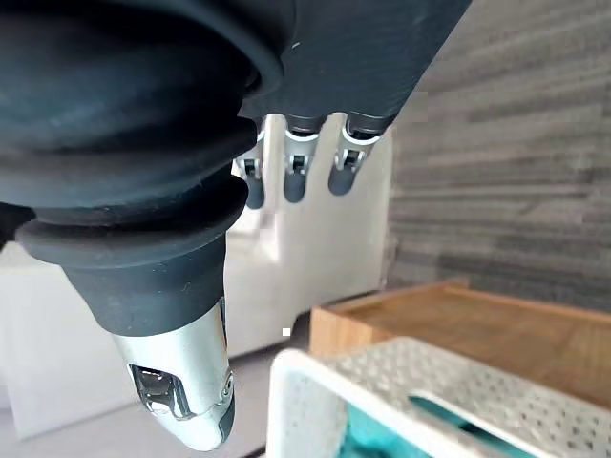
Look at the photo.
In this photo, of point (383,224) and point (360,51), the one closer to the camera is point (360,51).
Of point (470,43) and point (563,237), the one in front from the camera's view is point (563,237).
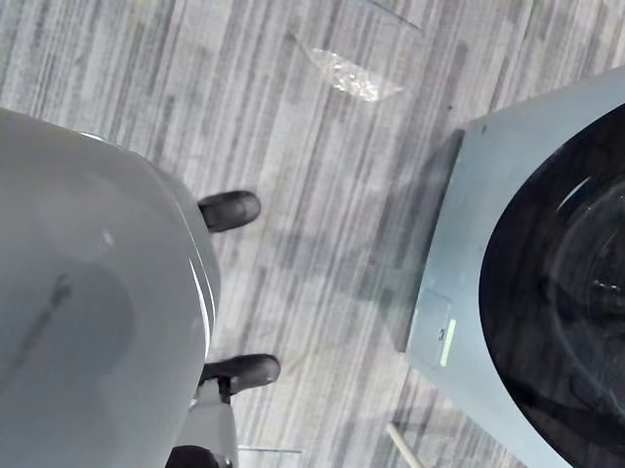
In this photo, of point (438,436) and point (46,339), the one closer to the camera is point (46,339).
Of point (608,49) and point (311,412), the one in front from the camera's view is point (311,412).
